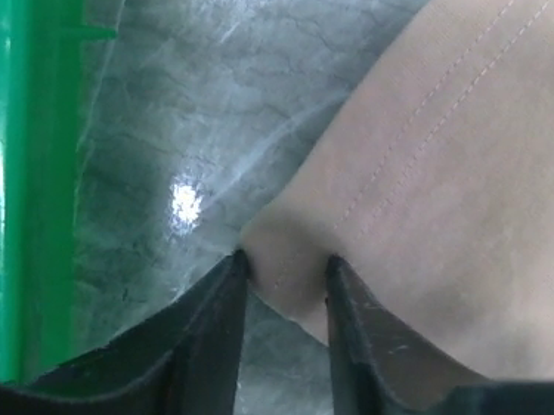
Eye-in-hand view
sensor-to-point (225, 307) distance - 11.3 centimetres
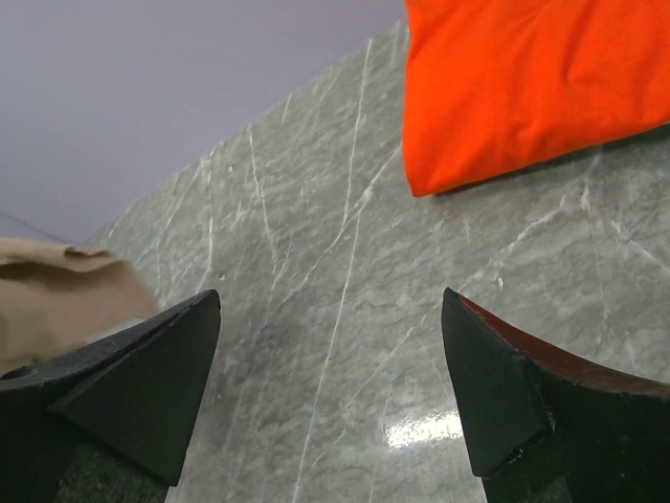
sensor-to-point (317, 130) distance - 56.8 centimetres
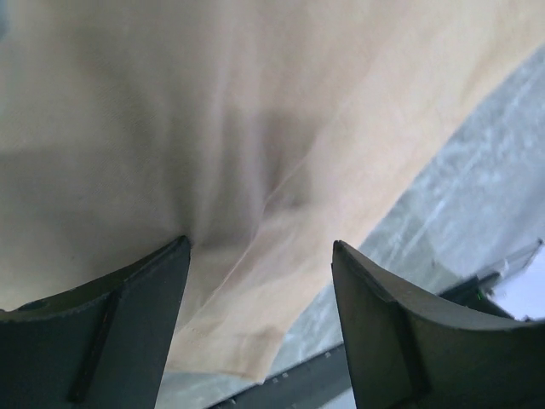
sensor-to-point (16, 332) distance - 5.2 centimetres
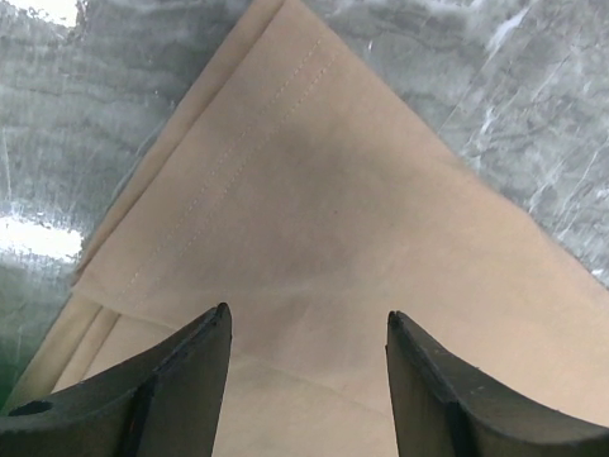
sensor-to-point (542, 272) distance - 23.4 centimetres
